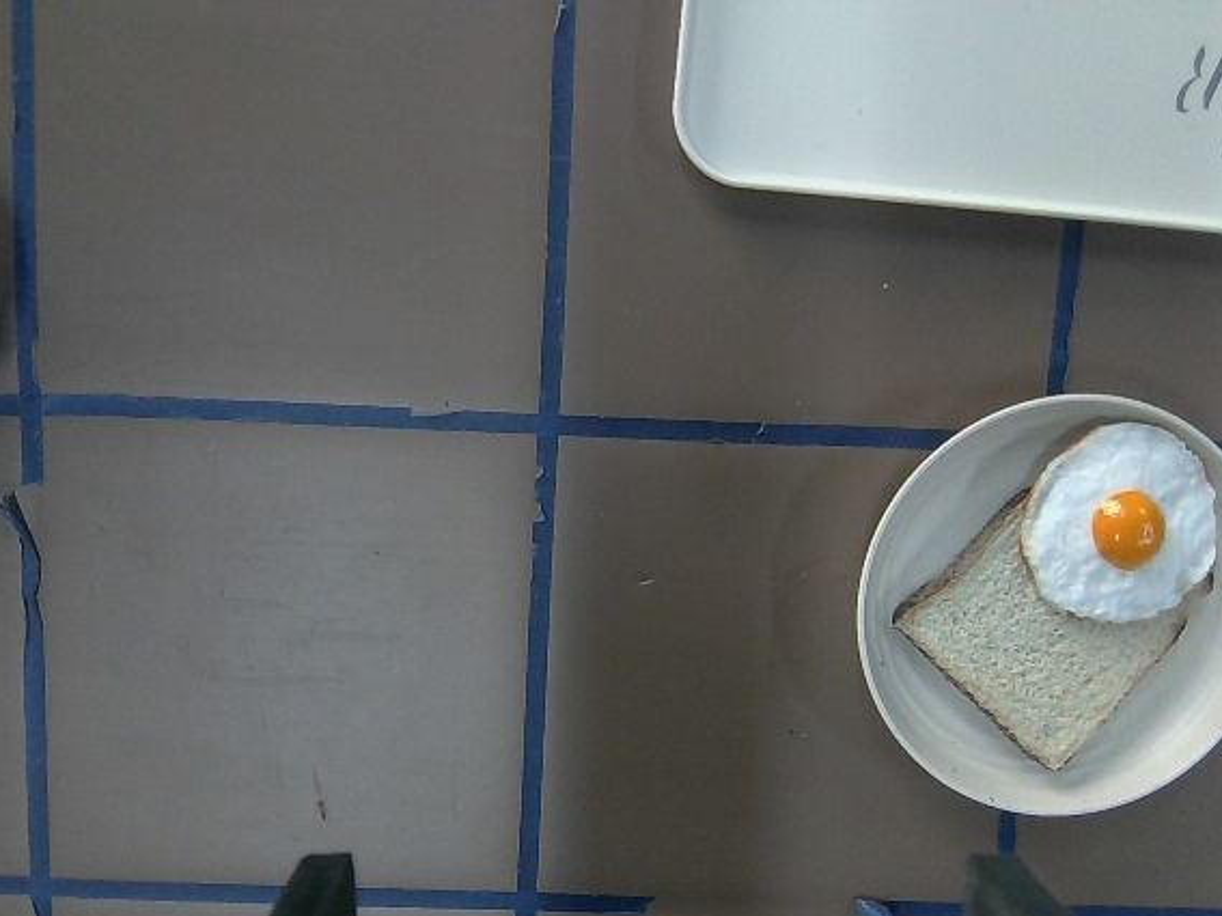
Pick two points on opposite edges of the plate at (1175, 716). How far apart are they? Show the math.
Physical span ~ 20.1 cm
Edges: (1058, 397), (1058, 813)
Span in the image = 813 - 397 = 416 px
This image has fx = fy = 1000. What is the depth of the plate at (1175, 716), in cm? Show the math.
Depth = focal length * physical span / span in the image = 1000 * 20.1 / 416 = 48.3 cm
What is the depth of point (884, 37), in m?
0.457
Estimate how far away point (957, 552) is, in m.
0.484
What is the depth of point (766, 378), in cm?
47.6
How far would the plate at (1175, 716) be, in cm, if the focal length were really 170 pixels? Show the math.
Depth = focal length * physical span / span in the image = 170 * 20.1 / 416 = 8.2 cm
